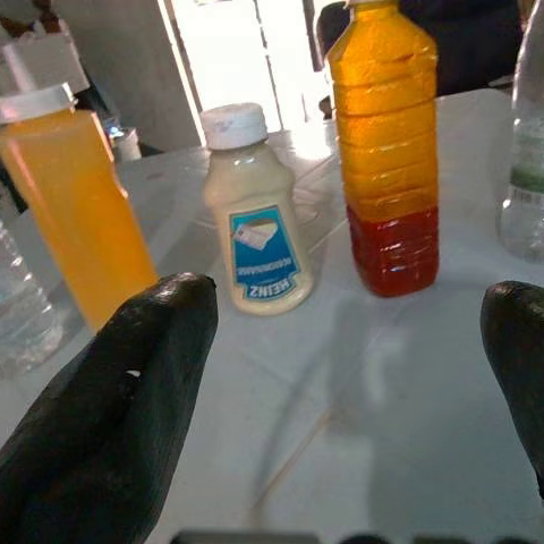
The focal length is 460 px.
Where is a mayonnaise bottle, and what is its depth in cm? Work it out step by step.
Position in the image: (249, 186)
Endpoints: (233, 104), (273, 314)
Size in pixels = √((273 − 233)² + (314 − 104)²) = 214 px
True size ≈ 13.9 cm
Depth = focal length × true size / size in pixels = 460 × 13.9 / 214 = 29.9 cm
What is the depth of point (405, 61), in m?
0.246
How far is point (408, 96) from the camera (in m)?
0.255
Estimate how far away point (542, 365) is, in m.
0.076
